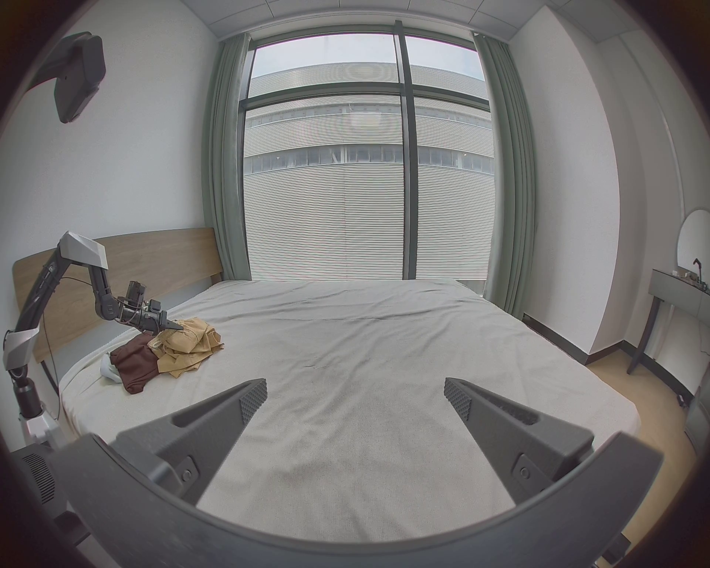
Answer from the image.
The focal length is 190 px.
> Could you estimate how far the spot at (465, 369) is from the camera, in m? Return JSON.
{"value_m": 0.479}
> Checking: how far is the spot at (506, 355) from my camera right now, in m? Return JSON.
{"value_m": 0.511}
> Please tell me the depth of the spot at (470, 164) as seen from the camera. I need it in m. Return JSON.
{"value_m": 1.266}
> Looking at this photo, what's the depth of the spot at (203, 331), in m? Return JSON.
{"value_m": 0.562}
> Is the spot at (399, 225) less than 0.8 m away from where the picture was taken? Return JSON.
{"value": false}
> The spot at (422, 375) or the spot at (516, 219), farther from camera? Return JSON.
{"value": "spot at (516, 219)"}
